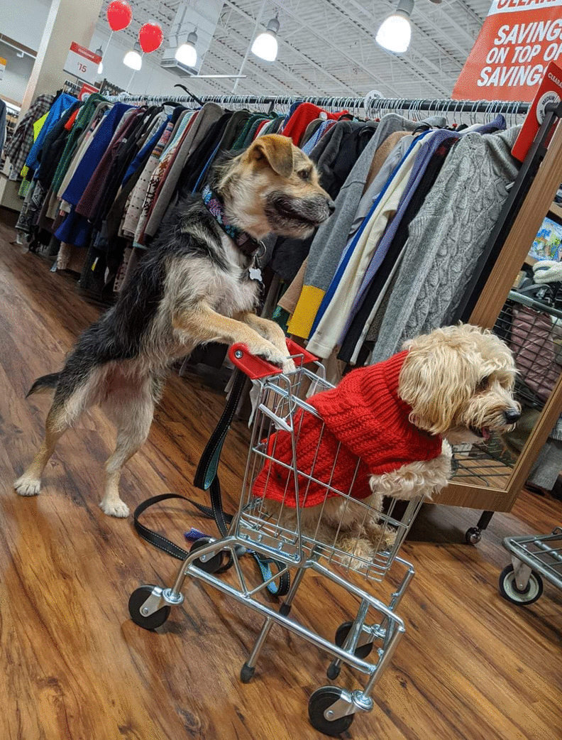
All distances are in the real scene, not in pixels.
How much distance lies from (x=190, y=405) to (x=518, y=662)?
2206mm

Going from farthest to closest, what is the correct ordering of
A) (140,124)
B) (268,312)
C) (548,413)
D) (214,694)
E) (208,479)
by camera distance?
(140,124) → (268,312) → (548,413) → (208,479) → (214,694)

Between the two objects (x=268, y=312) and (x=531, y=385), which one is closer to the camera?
(x=531, y=385)

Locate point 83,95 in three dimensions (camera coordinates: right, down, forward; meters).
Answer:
(-2.32, -3.22, 6.95)

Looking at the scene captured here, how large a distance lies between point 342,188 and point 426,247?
2.03 feet

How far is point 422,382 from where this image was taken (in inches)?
53.1

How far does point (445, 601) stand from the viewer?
232 centimetres

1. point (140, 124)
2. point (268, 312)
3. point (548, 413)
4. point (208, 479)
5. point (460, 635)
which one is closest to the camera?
point (208, 479)

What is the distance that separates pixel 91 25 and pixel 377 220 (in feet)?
24.2

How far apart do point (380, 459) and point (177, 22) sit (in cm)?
1139

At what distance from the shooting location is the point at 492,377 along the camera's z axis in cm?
141

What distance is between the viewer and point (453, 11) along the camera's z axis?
9.40m

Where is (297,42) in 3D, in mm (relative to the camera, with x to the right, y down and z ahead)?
(371, -7294, 13180)

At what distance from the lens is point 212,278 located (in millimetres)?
1851

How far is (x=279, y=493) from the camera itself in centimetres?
152

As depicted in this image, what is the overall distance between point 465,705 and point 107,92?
780 centimetres

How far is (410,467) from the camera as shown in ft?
4.61

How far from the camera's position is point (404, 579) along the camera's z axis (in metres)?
1.52

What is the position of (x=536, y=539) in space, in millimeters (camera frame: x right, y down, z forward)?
(1117, 739, 2584)

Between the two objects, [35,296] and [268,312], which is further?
[35,296]

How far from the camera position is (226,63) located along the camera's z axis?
17.4 m

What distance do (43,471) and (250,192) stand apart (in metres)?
1.22

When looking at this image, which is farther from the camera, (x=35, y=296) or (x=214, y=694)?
(x=35, y=296)
